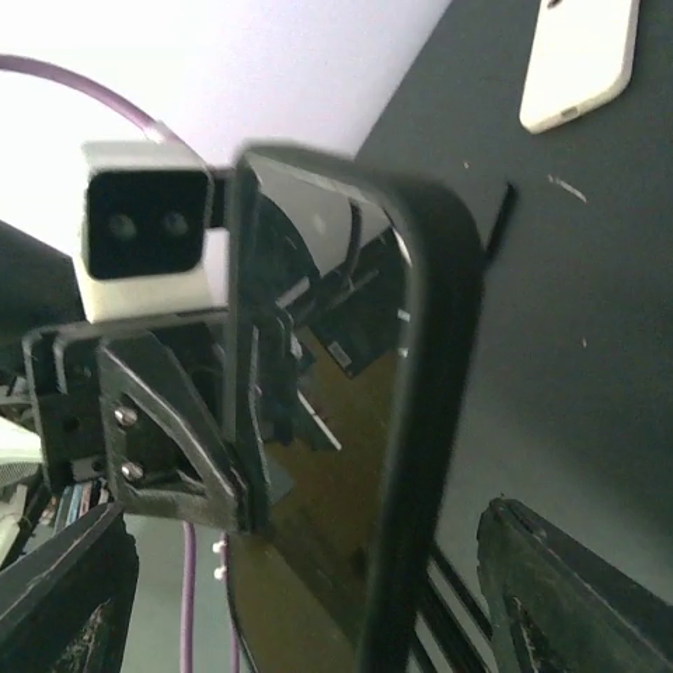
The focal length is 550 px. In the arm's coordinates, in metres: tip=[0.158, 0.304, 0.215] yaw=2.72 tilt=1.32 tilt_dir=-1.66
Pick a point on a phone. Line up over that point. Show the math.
Phone: pixel (582, 49)
Going straight down, the gripper lands at: (332, 536)
Error right in the picture ≈ 0.066 m
Error up in the picture ≈ 0.366 m
Picture right, in the arm's axes = (cos(yaw), sin(yaw)) = (cos(2.72), sin(2.72)) = (-0.912, 0.409)
Picture up, in the arm's axes = (-sin(yaw), cos(yaw)) = (-0.409, -0.912)
Move = error right * picture right + error up * picture up = 0.066 * (-0.912, 0.409) + 0.366 * (-0.409, -0.912) = (-0.210, -0.307) m
Target = tip + move = (0.158, 0.304) + (-0.210, -0.307) = (-0.052, -0.003) m
Length of the move = sqrt((-0.210)^2 + (-0.307)^2) = 0.372 m
Already lined up (within 0.02 m)? 0.372 >= 0.02, so no
